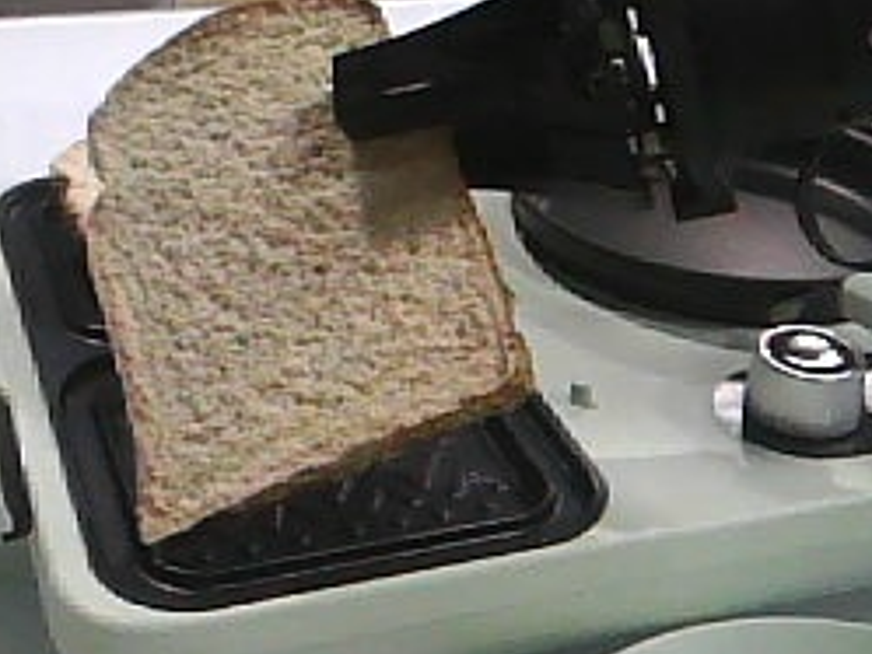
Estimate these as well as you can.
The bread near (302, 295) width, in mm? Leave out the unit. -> 96
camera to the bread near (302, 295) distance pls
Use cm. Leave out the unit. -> 42.6
